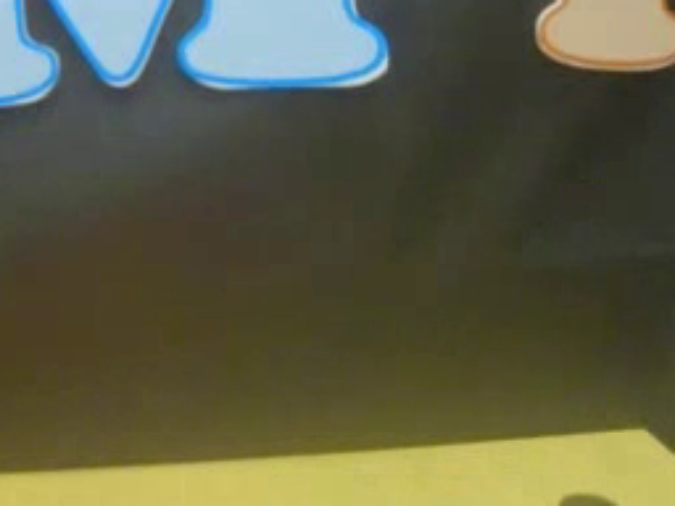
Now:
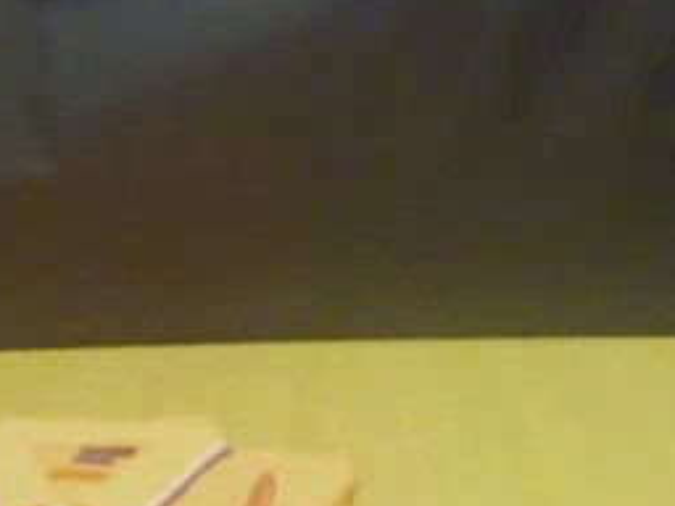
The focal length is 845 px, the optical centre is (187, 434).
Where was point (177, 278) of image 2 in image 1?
[70, 404]
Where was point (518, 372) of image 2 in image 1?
[396, 484]
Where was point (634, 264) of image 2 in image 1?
[498, 376]
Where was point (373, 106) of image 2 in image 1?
[264, 240]
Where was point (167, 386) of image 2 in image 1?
out of view
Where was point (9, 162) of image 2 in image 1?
out of view
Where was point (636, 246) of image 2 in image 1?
[501, 359]
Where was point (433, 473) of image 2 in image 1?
out of view
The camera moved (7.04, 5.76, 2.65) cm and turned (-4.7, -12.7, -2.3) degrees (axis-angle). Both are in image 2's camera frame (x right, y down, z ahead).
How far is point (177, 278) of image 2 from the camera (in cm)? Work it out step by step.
Same point in image 1: (70, 404)
Lens distortion: too large to triangulate
Estimated depth ≈ 69.1 cm
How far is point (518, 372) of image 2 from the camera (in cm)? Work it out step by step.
Same point in image 1: (396, 484)
Lens distortion: too large to triangulate
Estimated depth ≈ 62.8 cm
